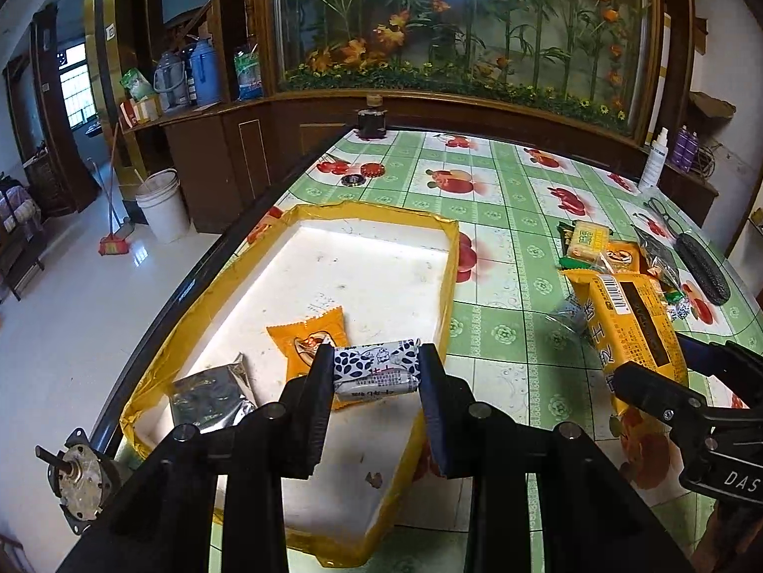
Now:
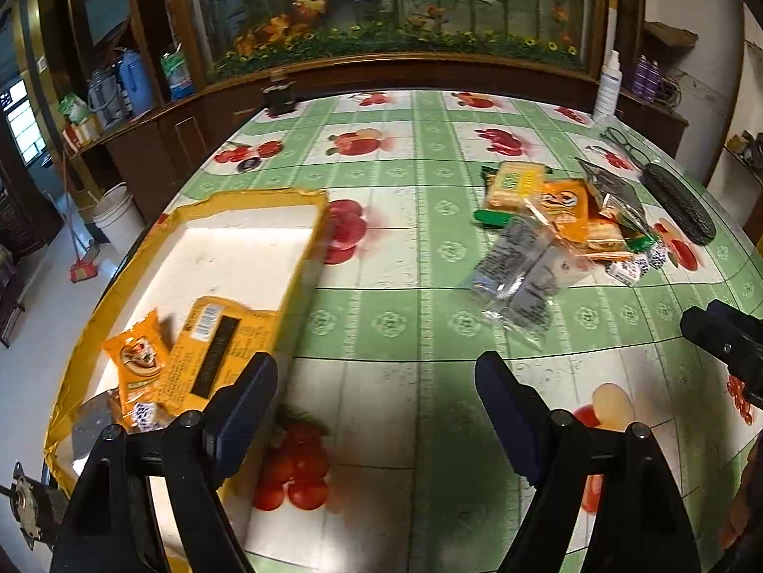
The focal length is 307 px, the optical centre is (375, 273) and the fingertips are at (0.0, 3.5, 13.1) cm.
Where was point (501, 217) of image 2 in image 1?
[581, 265]
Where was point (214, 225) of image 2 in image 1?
[335, 228]
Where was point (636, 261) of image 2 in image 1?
[668, 310]
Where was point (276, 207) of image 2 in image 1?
[406, 225]
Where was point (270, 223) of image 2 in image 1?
[395, 237]
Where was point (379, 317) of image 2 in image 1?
[496, 328]
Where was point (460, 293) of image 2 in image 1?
[551, 318]
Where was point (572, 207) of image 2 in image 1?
[628, 264]
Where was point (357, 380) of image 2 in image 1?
[484, 373]
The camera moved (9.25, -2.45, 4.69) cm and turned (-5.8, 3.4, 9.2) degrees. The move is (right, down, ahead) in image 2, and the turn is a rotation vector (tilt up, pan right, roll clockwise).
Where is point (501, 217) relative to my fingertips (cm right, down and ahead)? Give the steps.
In image 1: (581, 265)
Lens distortion: too large to triangulate
Depth ≈ 24.0 cm
Right of the camera ≈ 10.7 cm
Down from the camera ≈ -4.7 cm
Offset = (right, down, depth) − fingertips = (10.7, -4.7, 24.0) − (0.0, 3.5, 13.1) = (10.7, -8.2, 10.9) cm
Would the fingertips close on that exact spot? no
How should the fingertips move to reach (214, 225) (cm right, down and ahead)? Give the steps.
In image 1: (335, 228)
Lens distortion: too large to triangulate
Depth ≈ 28.9 cm
Right of the camera ≈ -16.9 cm
Down from the camera ≈ -5.0 cm
Offset = (right, down, depth) − fingertips = (-16.9, -5.0, 28.9) − (0.0, 3.5, 13.1) = (-16.9, -8.5, 15.8) cm
Would the fingertips close on that exact spot? no
